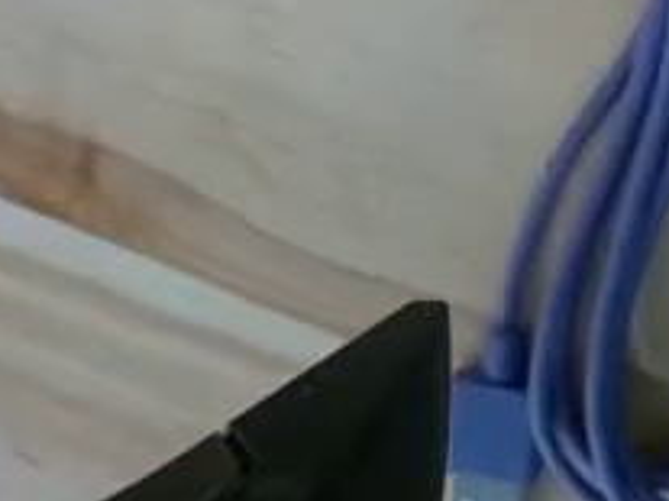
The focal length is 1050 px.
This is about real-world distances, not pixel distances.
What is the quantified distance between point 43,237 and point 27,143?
0.017 metres

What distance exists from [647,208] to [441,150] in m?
0.035

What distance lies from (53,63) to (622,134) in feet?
0.333

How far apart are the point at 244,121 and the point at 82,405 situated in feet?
0.205

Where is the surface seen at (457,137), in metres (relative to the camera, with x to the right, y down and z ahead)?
(0.020, -0.018, 0.165)

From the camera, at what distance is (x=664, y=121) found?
0.480 feet

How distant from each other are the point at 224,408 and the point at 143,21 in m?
0.068

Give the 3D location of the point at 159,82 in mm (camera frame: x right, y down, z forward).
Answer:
(-29, -29, 186)

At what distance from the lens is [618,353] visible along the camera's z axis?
156mm

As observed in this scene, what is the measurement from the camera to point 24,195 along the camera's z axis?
0.202m

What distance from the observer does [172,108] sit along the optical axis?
18.6 centimetres

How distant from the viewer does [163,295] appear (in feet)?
0.635

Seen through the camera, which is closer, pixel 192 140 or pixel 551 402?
pixel 551 402

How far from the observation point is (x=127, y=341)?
0.198 m

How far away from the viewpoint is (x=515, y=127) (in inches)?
6.34

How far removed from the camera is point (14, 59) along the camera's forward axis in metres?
0.198

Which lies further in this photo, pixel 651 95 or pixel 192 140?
pixel 192 140

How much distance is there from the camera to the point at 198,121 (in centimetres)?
18.5

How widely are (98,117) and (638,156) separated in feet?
0.313

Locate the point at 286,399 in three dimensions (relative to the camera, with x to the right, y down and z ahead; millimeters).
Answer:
(-3, 12, 86)
